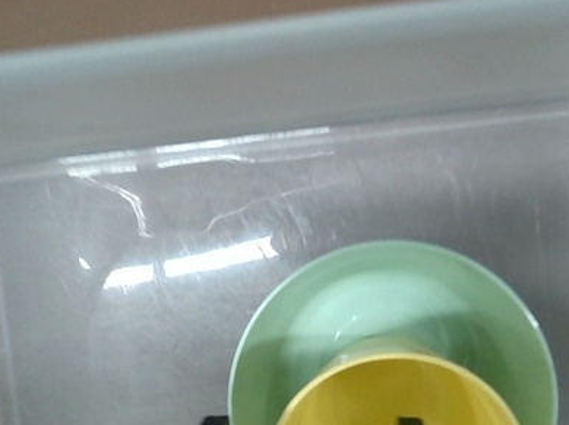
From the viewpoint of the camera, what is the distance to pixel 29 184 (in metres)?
0.267

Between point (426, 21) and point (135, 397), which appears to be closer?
point (426, 21)

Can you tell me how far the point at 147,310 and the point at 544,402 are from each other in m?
0.171

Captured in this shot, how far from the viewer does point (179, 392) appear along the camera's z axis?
10.06 inches

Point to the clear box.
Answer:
(313, 73)

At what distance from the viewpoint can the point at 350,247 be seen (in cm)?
23.3

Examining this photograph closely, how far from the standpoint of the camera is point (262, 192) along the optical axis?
0.833 ft

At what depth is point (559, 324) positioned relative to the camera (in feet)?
0.771

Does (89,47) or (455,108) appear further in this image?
(455,108)

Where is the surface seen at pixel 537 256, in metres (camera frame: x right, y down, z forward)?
(0.111, 0.019, 0.237)

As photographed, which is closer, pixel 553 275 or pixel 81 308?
pixel 553 275

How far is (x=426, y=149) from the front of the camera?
245mm

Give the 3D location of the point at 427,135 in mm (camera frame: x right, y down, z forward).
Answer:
(63, -34, 245)

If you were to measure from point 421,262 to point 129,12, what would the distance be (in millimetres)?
170

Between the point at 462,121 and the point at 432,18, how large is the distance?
0.103 meters

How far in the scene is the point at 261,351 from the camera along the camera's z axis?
0.231 meters

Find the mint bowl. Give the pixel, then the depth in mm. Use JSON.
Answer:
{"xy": [474, 301], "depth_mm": 225}

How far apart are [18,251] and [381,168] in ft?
0.546

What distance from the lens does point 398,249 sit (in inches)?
9.07
